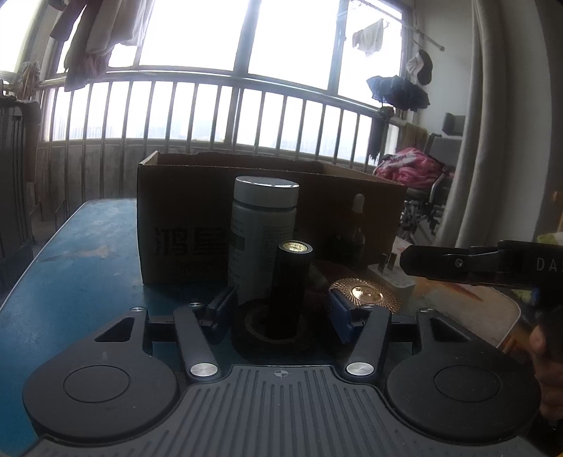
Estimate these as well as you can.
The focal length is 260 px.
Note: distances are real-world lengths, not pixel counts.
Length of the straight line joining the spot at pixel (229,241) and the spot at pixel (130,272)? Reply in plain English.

It's about 0.13 m.

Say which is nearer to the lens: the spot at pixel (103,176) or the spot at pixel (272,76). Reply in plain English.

The spot at pixel (103,176) is nearer the lens.

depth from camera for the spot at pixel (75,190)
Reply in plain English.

Somewhere near 1.32 m.

